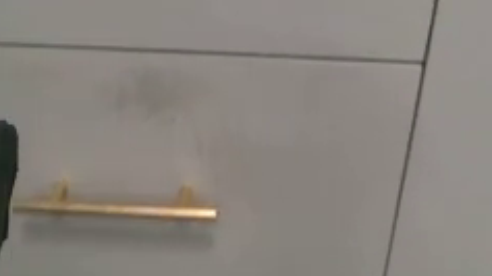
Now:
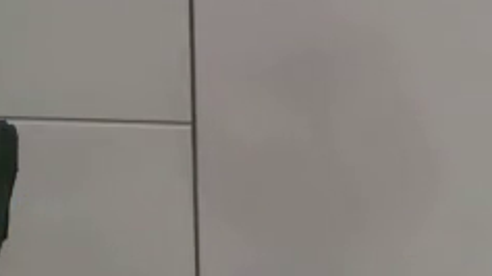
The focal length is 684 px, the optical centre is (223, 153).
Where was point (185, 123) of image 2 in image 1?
[418, 63]
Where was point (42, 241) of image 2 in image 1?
[263, 170]
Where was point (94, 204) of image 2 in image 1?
[318, 135]
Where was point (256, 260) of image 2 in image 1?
[448, 188]
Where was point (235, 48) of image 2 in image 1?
out of view
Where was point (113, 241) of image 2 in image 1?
[326, 170]
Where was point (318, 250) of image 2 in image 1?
out of view
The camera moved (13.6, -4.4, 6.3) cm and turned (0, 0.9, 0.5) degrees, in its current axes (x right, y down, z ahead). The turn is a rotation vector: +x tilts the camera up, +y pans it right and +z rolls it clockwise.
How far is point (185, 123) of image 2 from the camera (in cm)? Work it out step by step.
In image 1: (418, 63)
Lens distortion: small
Without the rotation = (418, 63) rotated by (0, -0.9, -0.5) degrees = (406, 62)
Shift in x = 406 - 185 = 221 px
Pixels from centre = 406 - 223 = 183 px
Depth = (focal length * move right - pixels from centre * move ahead) / shift = (684 * 13.6 - 183 * 6.3) / 221 = (9302.4 - 1152.9) / 221 = 8149.5 / 221 = 36.9 cm
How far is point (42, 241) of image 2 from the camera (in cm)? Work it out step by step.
In image 1: (263, 170)
Lens distortion: small
Without the rotation = (263, 170) rotated by (0, -0.9, -0.5) degrees = (252, 170)
Shift in x = 252 - 42 = 210 px
Pixels from centre = 252 - 223 = 29 px
Depth = (focal length * move right - pixels from centre * move ahead) / shift = (684 * 13.6 - 29 * 6.3) / 210 = (9302.4 - 182.7) / 210 = 9119.7 / 210 = 43.4 cm
